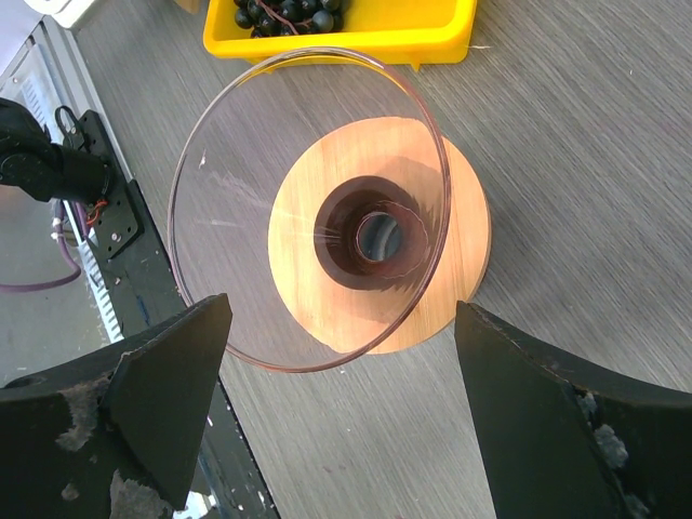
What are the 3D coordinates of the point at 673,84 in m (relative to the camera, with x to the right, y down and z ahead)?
(0.216, -0.116, 0.278)

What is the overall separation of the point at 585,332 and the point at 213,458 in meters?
0.361

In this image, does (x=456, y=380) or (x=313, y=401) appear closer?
(x=456, y=380)

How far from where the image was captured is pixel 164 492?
100 mm

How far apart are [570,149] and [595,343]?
0.452ft

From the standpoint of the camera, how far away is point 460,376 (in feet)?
1.070

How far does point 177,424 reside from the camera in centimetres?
10.8

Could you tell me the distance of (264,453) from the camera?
0.399 metres

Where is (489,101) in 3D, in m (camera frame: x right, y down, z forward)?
(0.111, -0.124, 0.330)

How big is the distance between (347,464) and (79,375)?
0.327m

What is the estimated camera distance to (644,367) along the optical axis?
27.5 cm

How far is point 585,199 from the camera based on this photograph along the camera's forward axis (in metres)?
0.296

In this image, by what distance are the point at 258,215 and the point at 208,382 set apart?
0.113 m

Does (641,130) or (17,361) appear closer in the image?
(641,130)

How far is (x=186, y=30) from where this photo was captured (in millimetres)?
487

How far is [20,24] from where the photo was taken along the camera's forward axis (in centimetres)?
62.0

